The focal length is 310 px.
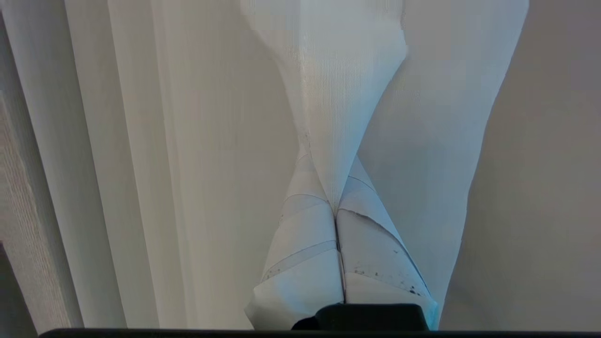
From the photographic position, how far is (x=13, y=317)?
15.31 inches

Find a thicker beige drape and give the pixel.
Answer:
(28, 197)

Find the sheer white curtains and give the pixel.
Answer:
(338, 94)
